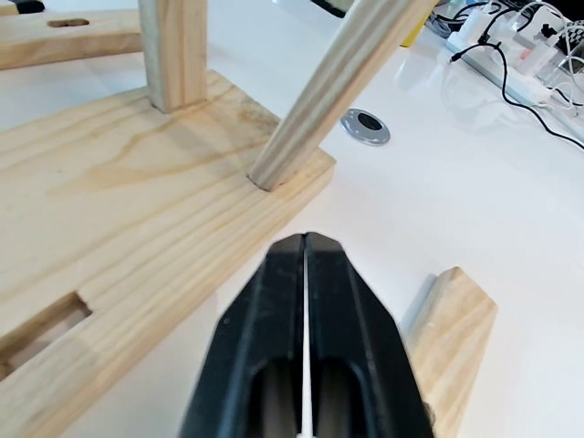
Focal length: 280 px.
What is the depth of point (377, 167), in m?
0.264
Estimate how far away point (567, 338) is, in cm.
21.1
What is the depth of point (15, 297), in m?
0.103
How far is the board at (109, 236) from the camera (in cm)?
14.8
